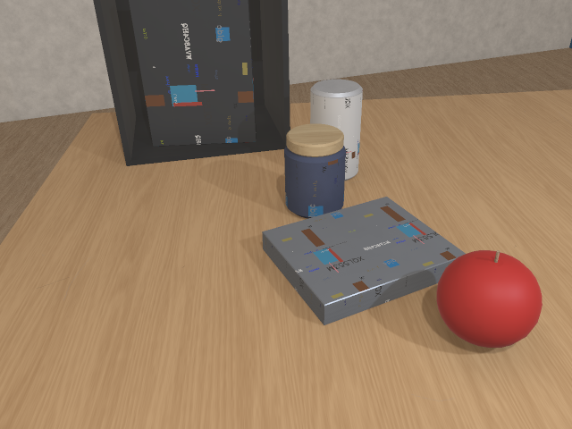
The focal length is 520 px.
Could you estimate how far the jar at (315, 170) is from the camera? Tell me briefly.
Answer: Maybe 57.9 cm.
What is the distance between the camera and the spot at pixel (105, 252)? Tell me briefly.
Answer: Looks like 56.9 cm.
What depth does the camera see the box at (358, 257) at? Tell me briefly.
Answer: The box at (358, 257) sits about 50.9 cm away.
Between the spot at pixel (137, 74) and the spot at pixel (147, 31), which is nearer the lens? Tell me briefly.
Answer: The spot at pixel (147, 31) is the nearer one.
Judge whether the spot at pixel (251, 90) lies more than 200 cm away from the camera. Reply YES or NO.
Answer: NO
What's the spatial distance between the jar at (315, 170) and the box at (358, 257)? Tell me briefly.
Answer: ~12.1 cm
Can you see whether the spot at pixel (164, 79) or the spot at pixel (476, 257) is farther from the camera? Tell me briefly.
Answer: The spot at pixel (164, 79) is the more distant one.
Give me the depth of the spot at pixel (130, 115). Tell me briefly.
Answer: It's about 81.1 cm away.
